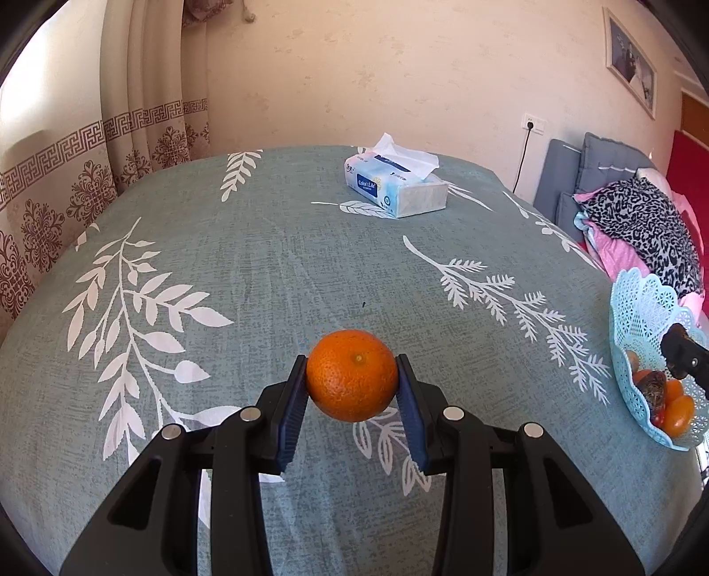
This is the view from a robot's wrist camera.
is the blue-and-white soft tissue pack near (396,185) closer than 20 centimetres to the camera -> No.
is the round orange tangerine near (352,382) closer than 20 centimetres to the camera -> Yes.
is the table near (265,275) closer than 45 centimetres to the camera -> Yes.
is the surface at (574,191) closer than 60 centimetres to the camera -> No.
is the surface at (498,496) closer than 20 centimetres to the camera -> Yes.
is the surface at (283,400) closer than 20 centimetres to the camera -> Yes.
